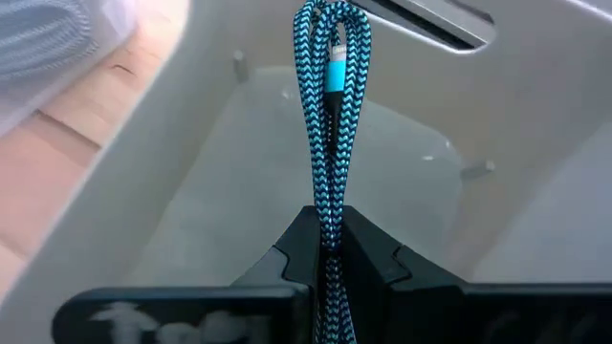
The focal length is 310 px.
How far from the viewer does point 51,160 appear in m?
0.145

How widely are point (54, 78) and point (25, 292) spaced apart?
107 mm

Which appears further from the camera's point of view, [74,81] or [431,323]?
[74,81]

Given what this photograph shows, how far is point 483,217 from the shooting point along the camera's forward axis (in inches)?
5.90

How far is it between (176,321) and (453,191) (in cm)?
14.7

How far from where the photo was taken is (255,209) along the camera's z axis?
0.145 meters

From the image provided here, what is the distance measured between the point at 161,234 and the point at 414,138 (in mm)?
131

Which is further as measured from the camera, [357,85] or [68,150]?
[68,150]

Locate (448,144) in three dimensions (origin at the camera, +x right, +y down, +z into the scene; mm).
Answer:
(74, -13, 160)

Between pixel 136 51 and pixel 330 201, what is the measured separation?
139mm

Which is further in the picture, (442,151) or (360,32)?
(442,151)

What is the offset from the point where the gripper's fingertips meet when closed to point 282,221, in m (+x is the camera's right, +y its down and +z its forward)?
(-0.021, 0.005, 0.036)

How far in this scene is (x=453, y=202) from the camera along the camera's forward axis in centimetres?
15.1

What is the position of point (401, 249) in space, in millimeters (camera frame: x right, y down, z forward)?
(23, 19, 76)

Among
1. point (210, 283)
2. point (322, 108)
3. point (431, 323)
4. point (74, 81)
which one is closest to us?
point (431, 323)

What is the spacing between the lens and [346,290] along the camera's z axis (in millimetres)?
95

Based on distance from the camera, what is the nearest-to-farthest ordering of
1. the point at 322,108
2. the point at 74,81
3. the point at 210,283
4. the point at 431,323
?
1. the point at 431,323
2. the point at 322,108
3. the point at 210,283
4. the point at 74,81

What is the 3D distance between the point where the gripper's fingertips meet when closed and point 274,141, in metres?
0.062

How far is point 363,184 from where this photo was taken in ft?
0.499

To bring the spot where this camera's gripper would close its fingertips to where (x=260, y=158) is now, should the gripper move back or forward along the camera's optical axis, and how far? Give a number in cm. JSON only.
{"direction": "forward", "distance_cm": 4.3}

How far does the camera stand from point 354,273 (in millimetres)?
86

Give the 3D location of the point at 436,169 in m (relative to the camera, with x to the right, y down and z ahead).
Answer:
(0.066, -0.001, 0.155)

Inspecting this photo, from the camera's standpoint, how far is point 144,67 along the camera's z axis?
163 mm

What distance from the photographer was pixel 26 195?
140 millimetres

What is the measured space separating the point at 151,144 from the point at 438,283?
0.111 m

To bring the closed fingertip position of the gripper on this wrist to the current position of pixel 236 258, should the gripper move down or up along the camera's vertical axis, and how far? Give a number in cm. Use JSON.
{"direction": "down", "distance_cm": 2.1}
